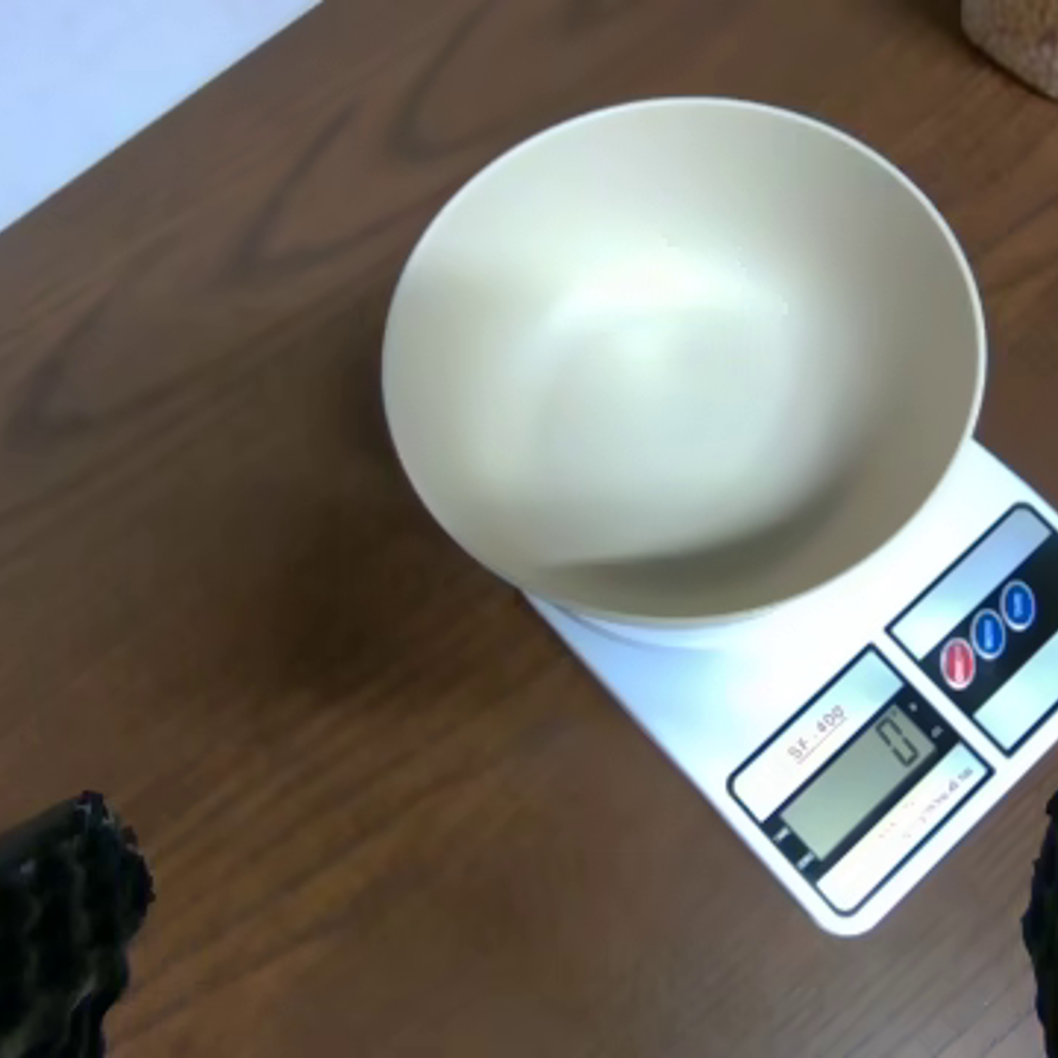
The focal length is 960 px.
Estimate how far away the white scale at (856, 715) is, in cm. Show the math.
Physical size ≈ 15.3 cm
Edge pixels: (689, 775), (1019, 479)
Size in pixels = √((1019 − 689)² + (775 − 479)²) = 443 px
Distance from the camera = focal length × physical size ÷ size in pixels = 960 × 15.3 ÷ 443 = 33.2 cm
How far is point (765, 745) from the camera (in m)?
0.31
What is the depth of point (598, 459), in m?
0.33
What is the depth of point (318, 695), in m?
0.35
